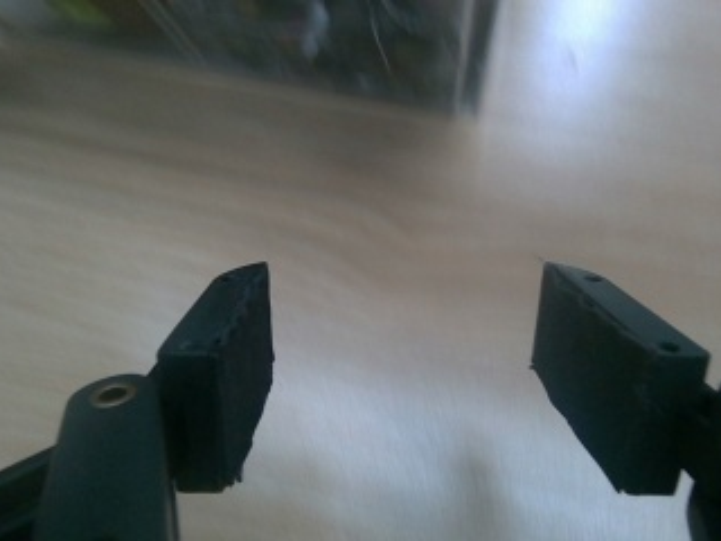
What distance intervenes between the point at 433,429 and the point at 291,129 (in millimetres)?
142

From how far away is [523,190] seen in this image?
0.632 ft

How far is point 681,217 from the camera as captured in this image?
18.3 cm

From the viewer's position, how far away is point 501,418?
0.140m

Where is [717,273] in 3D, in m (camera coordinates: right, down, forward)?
(0.123, 0.001, 0.168)

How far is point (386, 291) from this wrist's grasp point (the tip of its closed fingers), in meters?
0.053

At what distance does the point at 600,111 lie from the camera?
0.725 ft

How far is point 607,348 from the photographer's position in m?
0.078

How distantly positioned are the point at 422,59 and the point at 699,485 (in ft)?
0.566

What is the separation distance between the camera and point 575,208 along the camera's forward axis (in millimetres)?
186

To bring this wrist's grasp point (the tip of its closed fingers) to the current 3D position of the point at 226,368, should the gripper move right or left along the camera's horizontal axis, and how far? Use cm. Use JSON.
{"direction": "left", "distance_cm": 2.9}

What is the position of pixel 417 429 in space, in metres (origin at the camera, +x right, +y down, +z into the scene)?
(0.016, 0.045, 0.138)

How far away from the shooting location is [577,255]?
6.83 inches

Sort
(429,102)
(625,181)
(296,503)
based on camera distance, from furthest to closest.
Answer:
(429,102), (625,181), (296,503)

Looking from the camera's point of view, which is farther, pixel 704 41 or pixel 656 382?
pixel 704 41

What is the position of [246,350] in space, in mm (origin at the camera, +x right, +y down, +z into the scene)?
(-19, 13, 82)

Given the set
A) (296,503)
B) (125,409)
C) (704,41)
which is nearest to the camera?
(125,409)

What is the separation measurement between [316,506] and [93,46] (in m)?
0.248

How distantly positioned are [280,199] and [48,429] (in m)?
0.107

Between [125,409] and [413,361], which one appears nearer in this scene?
[125,409]

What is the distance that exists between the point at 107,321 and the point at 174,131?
3.80 inches

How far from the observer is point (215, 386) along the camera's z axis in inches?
2.69

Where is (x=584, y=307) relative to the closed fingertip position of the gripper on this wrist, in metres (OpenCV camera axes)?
(0.030, 0.000, -0.028)

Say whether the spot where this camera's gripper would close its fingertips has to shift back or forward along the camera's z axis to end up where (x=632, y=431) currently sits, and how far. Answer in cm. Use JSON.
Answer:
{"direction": "back", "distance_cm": 4.0}

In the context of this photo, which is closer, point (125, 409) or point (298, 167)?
point (125, 409)

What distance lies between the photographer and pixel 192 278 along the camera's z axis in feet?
0.557

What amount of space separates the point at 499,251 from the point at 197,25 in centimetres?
15.8
